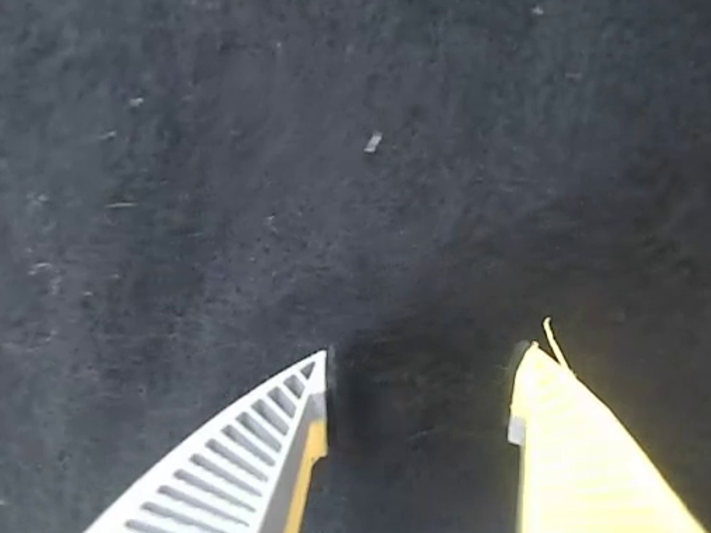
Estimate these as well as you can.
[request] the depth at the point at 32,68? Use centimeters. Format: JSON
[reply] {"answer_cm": 12.4}
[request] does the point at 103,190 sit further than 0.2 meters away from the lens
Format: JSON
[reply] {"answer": false}
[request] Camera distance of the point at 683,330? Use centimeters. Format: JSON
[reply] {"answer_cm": 12.5}
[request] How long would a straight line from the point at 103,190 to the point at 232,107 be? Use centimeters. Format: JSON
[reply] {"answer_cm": 3.0}
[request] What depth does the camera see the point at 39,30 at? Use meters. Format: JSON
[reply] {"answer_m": 0.124}
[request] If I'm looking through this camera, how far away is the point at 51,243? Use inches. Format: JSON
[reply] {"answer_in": 4.9}
